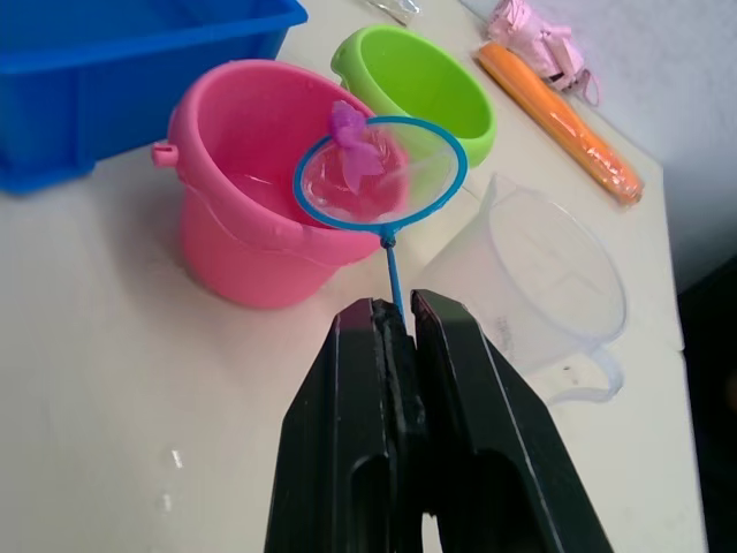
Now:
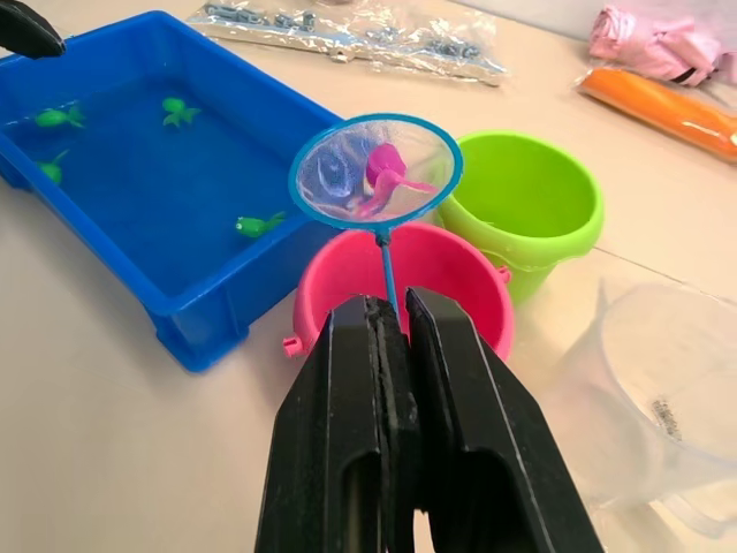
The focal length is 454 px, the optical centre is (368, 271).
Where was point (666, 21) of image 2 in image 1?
[551, 24]
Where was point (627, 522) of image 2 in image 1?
hidden
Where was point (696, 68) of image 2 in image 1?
[564, 73]
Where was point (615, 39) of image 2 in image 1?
[511, 24]
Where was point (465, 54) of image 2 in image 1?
out of view
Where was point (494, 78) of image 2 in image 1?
[404, 14]
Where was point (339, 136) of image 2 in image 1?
out of view
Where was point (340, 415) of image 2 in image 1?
on the gripper
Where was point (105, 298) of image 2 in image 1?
out of view
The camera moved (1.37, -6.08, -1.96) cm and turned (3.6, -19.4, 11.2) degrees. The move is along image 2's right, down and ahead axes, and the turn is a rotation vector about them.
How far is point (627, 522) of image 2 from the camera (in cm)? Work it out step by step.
In image 1: hidden, so can't triangulate
Depth ≈ 25.2 cm
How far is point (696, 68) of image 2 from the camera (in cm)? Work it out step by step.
In image 1: (564, 73)
Lens distortion: small
Corrected for the turn = (564, 73) rotated by (-3.6, 19.4, -11.2) degrees = (722, 10)
Disparity in y = 10 - 68 = -58 px
Pixels from centre = 10 - 271 = -261 px
Depth = (focal length · move down - pixels from centre · move ahead) / disparity = (454 · (-6.08) - (-261) · (-1.96)) / (-58) = (-2760.32 - 511.56) / (-58) = -3271.88 / (-58) = 56.4 cm
